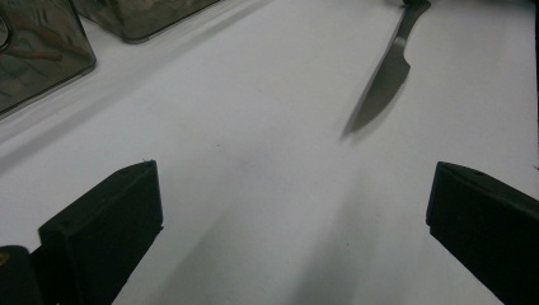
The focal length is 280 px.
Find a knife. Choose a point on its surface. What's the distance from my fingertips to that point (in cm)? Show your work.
Where the fingertips would meet: pixel (293, 170), depth ≈ 11.4 cm
Knife: pixel (389, 75), depth ≈ 21.0 cm
Forward = object depth - fingertip depth = 21.0 - 11.4 = 9.6 cm
Right of the fingertips ≈ 8.2 cm
Down from the fingertips ≈ -6.6 cm
Straight-line distance = sqrt(forward^2 + right^2 + down^2) = sqrt(9.6^2 + 8.2^2 + (-6.6)^2) = 14.2 cm
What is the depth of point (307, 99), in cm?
18.1
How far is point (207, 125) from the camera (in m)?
0.158
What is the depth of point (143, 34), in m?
0.191
